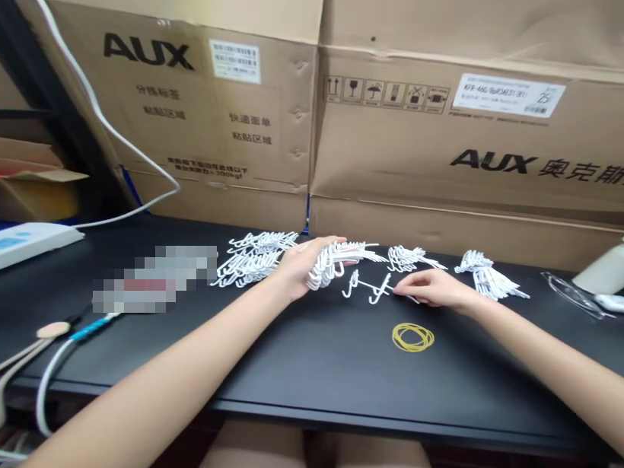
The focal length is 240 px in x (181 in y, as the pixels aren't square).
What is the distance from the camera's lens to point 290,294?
0.943ft

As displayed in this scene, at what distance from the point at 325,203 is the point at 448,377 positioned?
1.385 ft

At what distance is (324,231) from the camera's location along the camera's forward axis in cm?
54.8

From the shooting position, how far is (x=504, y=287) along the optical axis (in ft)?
1.08

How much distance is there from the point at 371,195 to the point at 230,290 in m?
0.32

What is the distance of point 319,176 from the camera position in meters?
0.47

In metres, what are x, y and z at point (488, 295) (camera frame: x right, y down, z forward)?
(0.293, 0.134, 0.341)

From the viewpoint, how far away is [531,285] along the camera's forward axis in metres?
0.42

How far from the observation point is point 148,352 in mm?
236

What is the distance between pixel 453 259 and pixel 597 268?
0.28 meters

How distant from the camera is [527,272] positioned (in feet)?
1.44

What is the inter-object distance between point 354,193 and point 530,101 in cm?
30.8

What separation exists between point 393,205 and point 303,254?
0.26 m

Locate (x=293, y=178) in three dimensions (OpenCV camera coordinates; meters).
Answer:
(-0.030, -0.138, 0.481)

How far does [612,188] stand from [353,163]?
45.5 cm

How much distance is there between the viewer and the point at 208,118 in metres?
0.45

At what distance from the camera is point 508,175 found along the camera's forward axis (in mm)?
366

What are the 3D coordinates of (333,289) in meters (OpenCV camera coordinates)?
(0.035, 0.114, 0.362)
